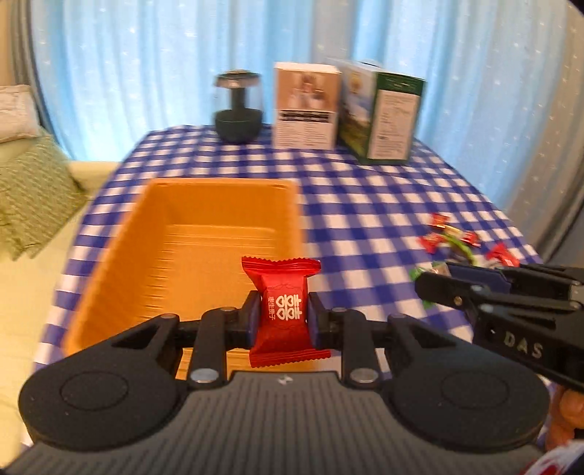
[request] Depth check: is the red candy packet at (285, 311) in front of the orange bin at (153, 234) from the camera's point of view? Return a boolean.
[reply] true
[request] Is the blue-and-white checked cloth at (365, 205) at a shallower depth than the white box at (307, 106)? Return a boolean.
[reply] true
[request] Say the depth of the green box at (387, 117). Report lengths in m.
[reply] about 0.479 metres
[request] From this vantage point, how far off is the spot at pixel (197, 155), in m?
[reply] about 0.553 metres
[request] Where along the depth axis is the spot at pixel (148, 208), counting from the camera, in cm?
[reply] about 32.8 centimetres
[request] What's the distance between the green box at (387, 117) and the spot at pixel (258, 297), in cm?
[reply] about 48.1 centimetres
